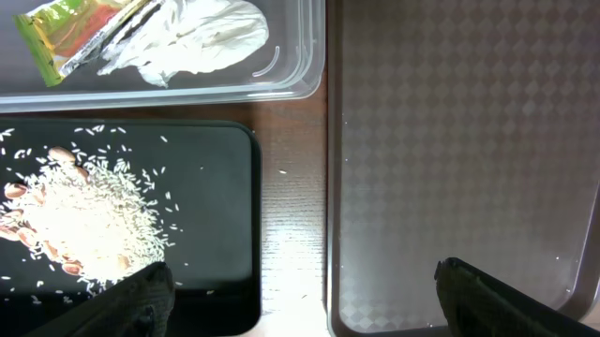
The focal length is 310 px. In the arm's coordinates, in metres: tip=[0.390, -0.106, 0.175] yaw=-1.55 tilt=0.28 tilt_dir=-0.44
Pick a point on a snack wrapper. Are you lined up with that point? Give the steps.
Snack wrapper: at (67, 27)
Spot straight below the gripper: (275, 165)
Offset right in the picture ≈ -0.141 m
Offset up in the picture ≈ 0.103 m
Picture right, in the arm's axes = (cos(yaw), sin(yaw)) = (cos(-1.55), sin(-1.55)) = (0.021, -1.000)
Picture up, in the arm's axes = (-sin(yaw), cos(yaw)) = (1.000, 0.021)
Move = offset right · picture right + offset up · picture up = -0.141 · (0.021, -1.000) + 0.103 · (1.000, 0.021) = (0.100, 0.143) m
New position = tip + move = (0.390, -0.106) + (0.100, 0.143) = (0.490, 0.037) m
Distance to move = √(0.100² + 0.143²) = 0.174 m
Lined up (within 0.02 m)? 0.174 ≥ 0.02, so no
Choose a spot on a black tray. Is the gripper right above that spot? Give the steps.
Black tray: at (209, 155)
Spot straight below the gripper: (275, 165)
Offset right in the picture ≈ -0.057 m
Offset up in the picture ≈ 0.009 m
Picture right, in the arm's axes = (cos(yaw), sin(yaw)) = (cos(-1.55), sin(-1.55)) = (0.021, -1.000)
Picture up, in the arm's axes = (-sin(yaw), cos(yaw)) = (1.000, 0.021)
Move = offset right · picture right + offset up · picture up = -0.057 · (0.021, -1.000) + 0.009 · (1.000, 0.021) = (0.008, 0.057) m
New position = tip + move = (0.390, -0.106) + (0.008, 0.057) = (0.398, -0.049) m
Distance to move = √(0.008² + 0.057²) = 0.058 m
Lined up (within 0.02 m)? 0.058 ≥ 0.02, so no
